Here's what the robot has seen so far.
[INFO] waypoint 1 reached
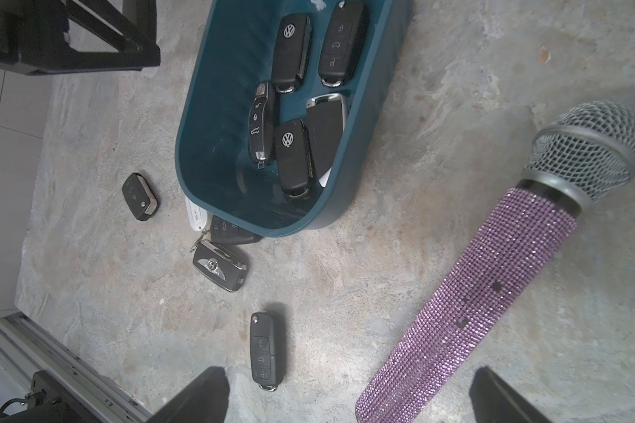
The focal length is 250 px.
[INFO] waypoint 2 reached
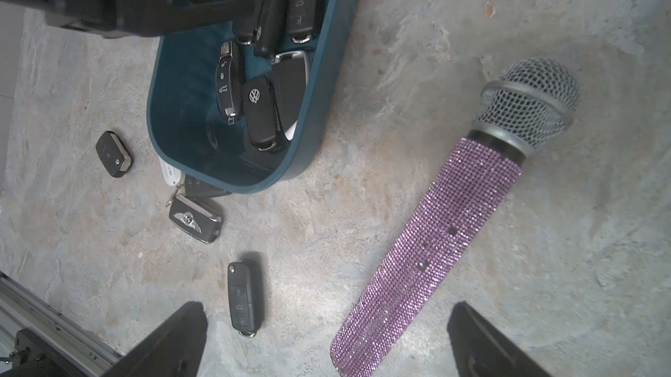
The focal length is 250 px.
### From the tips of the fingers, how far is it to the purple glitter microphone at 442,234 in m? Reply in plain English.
Straight-line range from the fingertips to the purple glitter microphone at 442,234: 0.102 m.

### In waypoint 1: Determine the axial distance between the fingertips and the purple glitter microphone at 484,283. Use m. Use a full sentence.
Moving straight along its axis, the tool tip reaches the level of the purple glitter microphone at 484,283 after 0.061 m.

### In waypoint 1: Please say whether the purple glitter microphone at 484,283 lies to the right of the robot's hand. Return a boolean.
true

